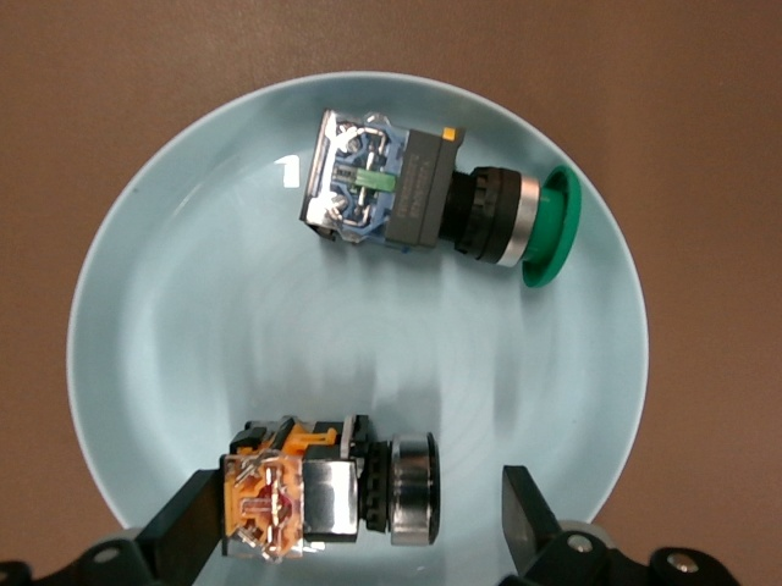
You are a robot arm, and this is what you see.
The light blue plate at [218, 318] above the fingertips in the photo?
yes
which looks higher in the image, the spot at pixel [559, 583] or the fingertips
the fingertips
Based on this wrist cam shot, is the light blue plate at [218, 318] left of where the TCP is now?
yes
